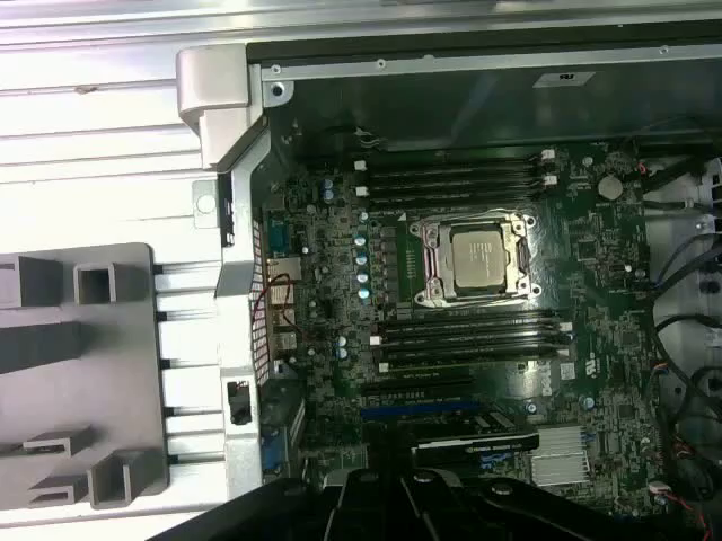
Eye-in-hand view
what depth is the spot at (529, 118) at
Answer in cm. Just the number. 30.9
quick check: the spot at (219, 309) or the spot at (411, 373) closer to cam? spot at (219, 309)
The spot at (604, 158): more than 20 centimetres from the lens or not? Yes.
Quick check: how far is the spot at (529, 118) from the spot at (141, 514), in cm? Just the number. 43.2
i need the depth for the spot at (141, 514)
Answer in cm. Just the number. 36.6
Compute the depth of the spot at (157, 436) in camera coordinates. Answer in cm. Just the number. 36.3
